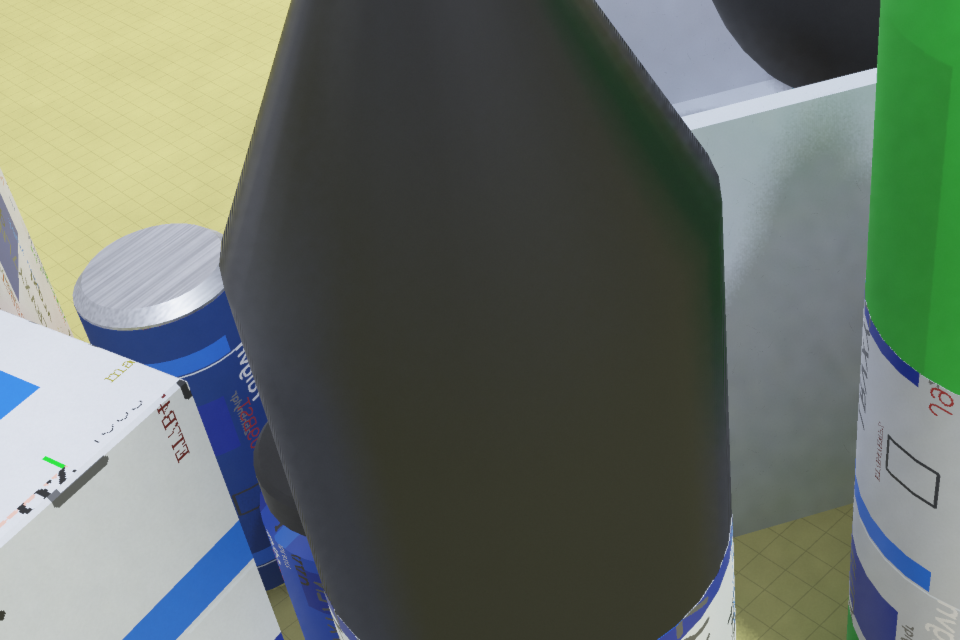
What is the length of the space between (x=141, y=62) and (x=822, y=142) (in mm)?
578

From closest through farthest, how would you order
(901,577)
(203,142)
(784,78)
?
(901,577) → (784,78) → (203,142)

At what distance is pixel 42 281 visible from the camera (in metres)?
0.55

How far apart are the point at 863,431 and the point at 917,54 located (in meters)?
0.11

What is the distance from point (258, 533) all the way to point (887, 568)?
0.21 meters

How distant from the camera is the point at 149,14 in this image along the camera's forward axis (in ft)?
2.94

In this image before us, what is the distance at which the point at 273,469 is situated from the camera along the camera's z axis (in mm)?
372

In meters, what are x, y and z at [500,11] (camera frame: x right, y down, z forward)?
(0.003, -0.044, 0.186)

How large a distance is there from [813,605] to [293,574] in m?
0.18

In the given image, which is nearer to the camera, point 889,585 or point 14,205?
point 889,585

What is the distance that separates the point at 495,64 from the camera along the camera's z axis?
0.610 feet

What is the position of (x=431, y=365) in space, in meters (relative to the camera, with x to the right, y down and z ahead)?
(-0.007, 0.007, 0.193)

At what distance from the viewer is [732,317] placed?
40.0 centimetres

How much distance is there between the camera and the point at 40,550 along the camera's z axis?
8.33 inches

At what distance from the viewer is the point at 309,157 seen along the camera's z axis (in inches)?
7.67

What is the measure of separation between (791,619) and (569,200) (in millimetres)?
281

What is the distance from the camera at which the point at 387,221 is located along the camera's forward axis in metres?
0.19

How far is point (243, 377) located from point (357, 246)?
23.3 centimetres

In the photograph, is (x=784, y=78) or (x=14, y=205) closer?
(x=784, y=78)

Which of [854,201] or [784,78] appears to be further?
[784,78]

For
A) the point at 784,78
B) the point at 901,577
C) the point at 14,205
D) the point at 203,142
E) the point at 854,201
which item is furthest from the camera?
the point at 203,142

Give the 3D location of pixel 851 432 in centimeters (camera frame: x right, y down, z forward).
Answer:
(12.7, 3.8, 44.4)

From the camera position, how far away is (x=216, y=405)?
1.357 feet
